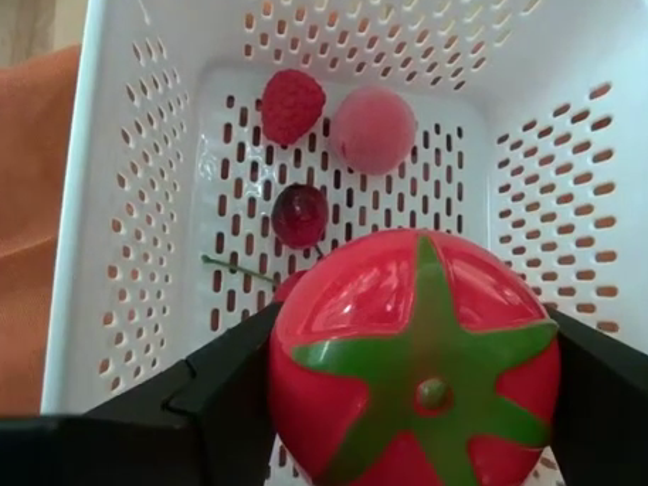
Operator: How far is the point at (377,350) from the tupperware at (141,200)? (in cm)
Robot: That's roughly 8.6 centimeters.
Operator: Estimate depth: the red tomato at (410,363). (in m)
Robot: I'd say 0.072 meters.
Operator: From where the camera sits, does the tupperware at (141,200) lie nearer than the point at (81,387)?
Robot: No
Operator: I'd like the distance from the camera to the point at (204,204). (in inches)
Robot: Roughly 7.1 inches from the viewpoint.
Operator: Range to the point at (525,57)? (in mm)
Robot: That's 163 millimeters.
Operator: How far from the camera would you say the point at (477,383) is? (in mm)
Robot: The depth is 73 millimeters.
